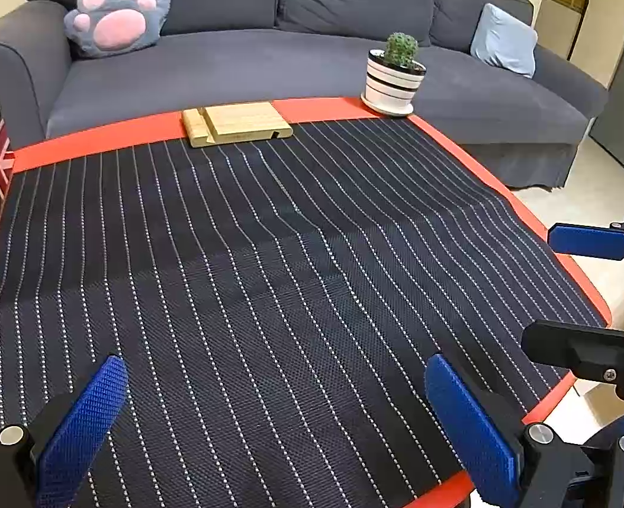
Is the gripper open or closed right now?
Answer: It is open.
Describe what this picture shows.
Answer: A gripper with blue pads reaches over a table with a dark striped cover and red edging, which holds a wooden stand and a potted cactus, with a grey sofa and cushions behind.
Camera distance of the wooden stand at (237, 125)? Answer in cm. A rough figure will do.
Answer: 42 centimeters
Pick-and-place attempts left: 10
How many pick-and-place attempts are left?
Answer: There are 10 pick-and-place attempts left.
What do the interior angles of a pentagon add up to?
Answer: 540 degrees
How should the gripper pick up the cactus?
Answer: Hold it gently by the striped pot, keeping it upright and staying clear of the spines.
